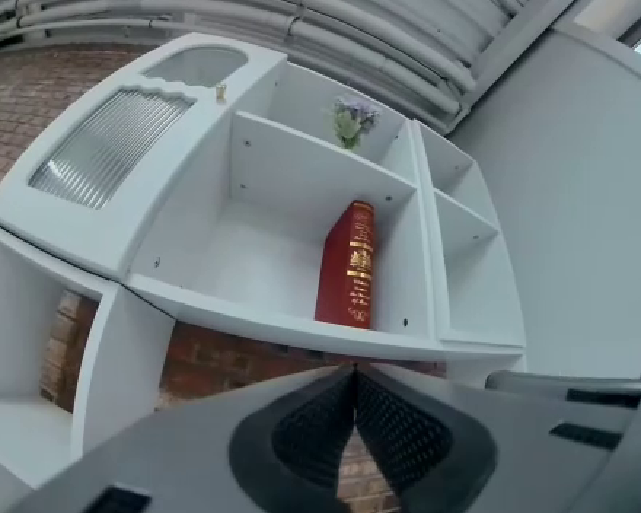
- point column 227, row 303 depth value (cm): 22
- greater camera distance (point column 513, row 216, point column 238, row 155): point column 513, row 216
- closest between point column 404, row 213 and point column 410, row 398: point column 410, row 398
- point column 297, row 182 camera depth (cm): 46
